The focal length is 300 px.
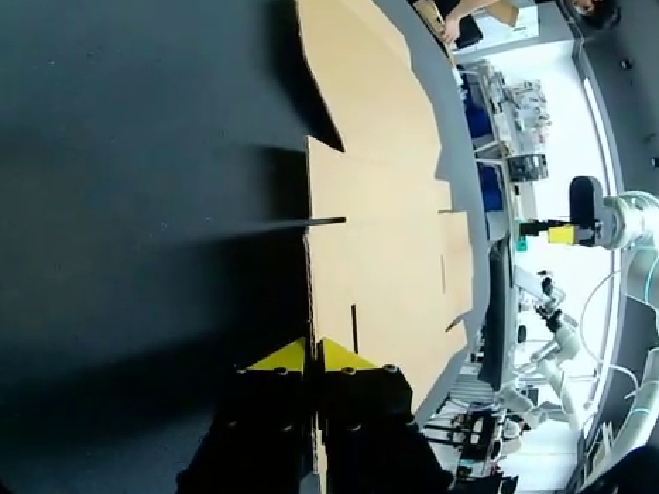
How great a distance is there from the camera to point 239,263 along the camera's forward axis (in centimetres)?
11.3

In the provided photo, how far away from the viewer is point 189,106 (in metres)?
0.096

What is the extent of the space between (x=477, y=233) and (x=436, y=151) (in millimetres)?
306

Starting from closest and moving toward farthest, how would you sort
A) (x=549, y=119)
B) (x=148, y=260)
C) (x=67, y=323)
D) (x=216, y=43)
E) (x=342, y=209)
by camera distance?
(x=67, y=323) → (x=148, y=260) → (x=216, y=43) → (x=342, y=209) → (x=549, y=119)

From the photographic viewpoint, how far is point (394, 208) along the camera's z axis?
21.6 centimetres

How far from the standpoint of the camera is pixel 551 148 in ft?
11.325

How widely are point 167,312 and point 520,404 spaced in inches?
80.33

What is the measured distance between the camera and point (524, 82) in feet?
11.393

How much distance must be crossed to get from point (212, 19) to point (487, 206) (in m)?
4.535

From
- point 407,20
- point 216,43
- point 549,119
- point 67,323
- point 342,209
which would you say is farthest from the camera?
point 549,119

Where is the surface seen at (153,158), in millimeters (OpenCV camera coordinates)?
(-60, -29, 85)

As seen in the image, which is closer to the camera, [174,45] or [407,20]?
[174,45]

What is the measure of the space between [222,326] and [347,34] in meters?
0.207

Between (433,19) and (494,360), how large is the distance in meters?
1.623

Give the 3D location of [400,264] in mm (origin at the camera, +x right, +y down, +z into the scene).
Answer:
(53, 13, 218)

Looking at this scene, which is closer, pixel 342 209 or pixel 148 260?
pixel 148 260

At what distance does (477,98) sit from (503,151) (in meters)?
0.907

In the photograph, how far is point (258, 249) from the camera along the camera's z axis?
0.121 m

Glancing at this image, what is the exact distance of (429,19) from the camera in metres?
0.981

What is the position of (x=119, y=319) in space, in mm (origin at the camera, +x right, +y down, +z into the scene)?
(-64, 23, 73)

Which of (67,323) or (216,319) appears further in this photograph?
(216,319)

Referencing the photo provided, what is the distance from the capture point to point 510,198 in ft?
11.937

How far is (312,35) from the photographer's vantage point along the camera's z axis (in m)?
0.148
